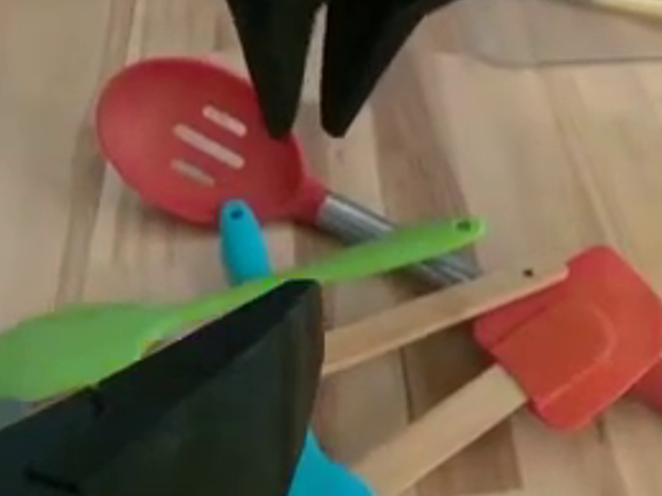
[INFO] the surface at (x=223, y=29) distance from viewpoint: 51.1 cm
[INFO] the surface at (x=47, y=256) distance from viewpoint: 40.3 cm
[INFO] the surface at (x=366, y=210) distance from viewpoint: 40.9 cm
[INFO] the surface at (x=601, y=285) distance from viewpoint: 36.6 cm
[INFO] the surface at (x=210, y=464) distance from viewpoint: 8.2 cm
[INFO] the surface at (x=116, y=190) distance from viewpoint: 42.9 cm
